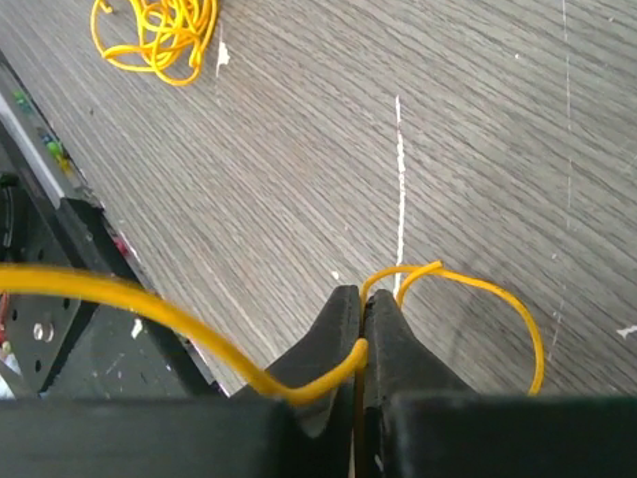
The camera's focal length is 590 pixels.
Taking depth into account, the point at (156,189) and the point at (177,217) are 21 millimeters apart.
The point at (271,70) appears at a camera distance of 230 millimeters.
Of the point at (571,60) and the point at (156,189), the camera is farther from the point at (156,189).
The depth gap between the point at (493,284) and the farther point at (177,217) is 103 millimeters.
Ranking the point at (256,289) and the point at (544,151) by depth, the farther comes out as the point at (256,289).
From the point at (271,70) to the point at (493,284) it is 124 millimeters.
